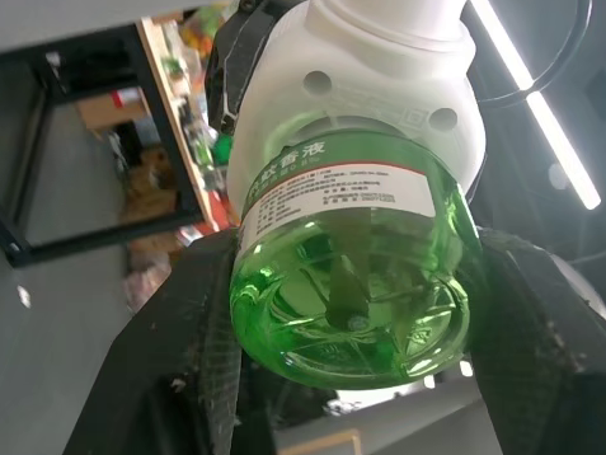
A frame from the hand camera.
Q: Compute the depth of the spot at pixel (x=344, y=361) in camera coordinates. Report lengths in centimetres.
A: Approximately 8.5 centimetres
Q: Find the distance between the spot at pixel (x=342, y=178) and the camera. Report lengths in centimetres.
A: Approximately 7.3 centimetres
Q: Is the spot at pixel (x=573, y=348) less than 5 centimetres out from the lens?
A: No
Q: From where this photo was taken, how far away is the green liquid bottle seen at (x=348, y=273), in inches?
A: Approximately 2.9 inches
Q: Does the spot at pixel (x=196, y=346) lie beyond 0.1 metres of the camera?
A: No
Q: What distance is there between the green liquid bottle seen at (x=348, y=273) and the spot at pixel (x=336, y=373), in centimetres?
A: Approximately 2.3 centimetres
